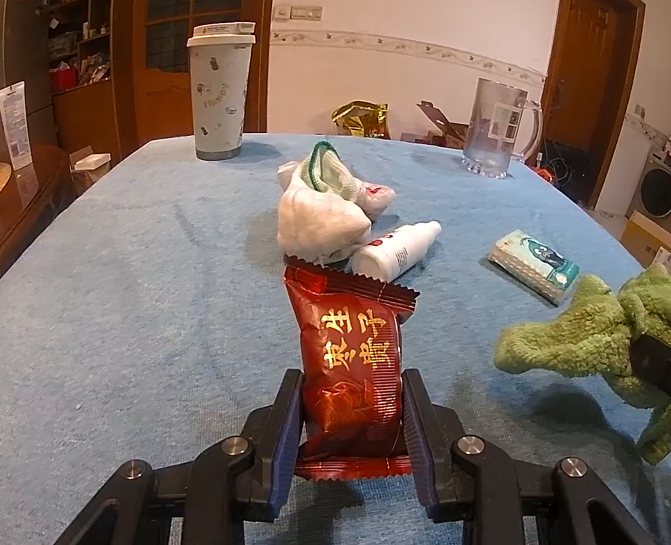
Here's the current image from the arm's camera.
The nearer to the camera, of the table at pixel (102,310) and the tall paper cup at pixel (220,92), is the table.
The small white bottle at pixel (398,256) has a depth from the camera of 230mm.
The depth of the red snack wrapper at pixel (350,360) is 105mm.
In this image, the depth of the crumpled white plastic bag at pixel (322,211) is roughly 222mm.
